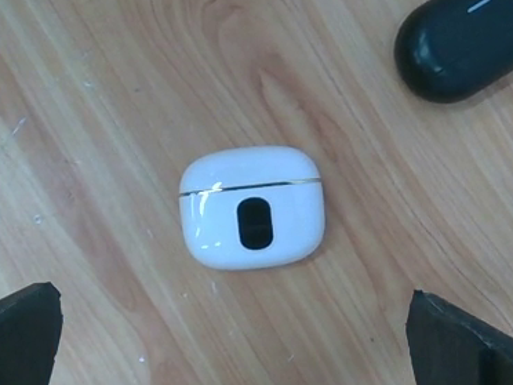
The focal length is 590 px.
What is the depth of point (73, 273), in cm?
23.4
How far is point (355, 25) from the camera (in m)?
0.238
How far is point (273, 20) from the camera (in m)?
0.237
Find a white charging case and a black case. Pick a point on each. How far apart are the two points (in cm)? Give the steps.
White charging case: pixel (253, 209), depth: about 21.3 cm
Black case: pixel (476, 28), depth: about 21.6 cm
Offset in the image plane: about 10.5 cm
Depth offset = 21.6 - 21.3 = 0.3 cm
Straight-line distance = sqrt(offset in the image plane^2 + depth offset^2) = sqrt(10.5^2 + 0.3^2) = 10.5 cm
